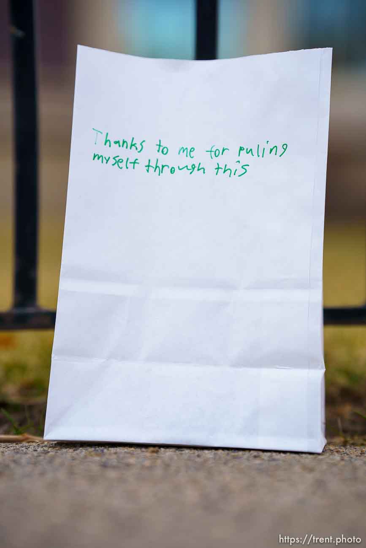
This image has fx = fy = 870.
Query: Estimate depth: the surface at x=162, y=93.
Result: around 54.9 cm
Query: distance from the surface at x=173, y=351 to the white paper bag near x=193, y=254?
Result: around 6.1 cm
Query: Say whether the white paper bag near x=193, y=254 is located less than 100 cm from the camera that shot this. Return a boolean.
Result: true
